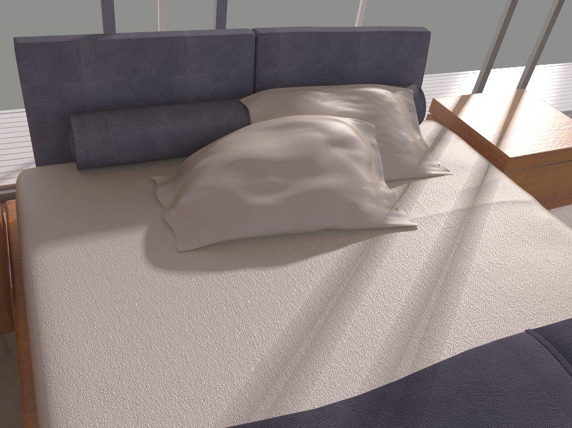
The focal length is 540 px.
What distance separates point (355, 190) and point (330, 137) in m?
0.21

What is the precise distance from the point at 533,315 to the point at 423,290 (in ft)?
1.07

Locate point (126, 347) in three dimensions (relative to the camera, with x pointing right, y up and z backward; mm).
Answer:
(-396, -331, -1333)

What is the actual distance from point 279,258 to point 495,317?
25.8 inches

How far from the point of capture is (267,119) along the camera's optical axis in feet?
6.55

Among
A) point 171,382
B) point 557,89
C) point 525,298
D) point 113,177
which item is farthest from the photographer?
point 557,89

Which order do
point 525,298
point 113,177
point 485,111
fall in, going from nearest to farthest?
point 525,298, point 113,177, point 485,111

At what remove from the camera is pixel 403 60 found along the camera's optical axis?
2374 millimetres

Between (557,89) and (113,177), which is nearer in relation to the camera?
(113,177)

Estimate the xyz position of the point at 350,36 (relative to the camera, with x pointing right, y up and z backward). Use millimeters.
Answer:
(264, 730, -2207)

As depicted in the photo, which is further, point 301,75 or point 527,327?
point 301,75

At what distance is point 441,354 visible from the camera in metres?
1.45

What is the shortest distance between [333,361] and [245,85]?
1.18m

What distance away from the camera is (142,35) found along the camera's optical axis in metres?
1.87

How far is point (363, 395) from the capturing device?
4.31ft

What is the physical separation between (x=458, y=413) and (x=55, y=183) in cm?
141

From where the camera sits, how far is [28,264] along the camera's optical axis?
4.99 ft

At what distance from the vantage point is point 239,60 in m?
2.05

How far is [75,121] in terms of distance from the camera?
5.84ft

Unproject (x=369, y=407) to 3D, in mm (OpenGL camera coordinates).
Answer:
(198, -458, -1282)

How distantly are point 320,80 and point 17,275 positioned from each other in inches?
53.9

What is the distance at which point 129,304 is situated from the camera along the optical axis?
1.44 meters

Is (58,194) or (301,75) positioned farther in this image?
(301,75)
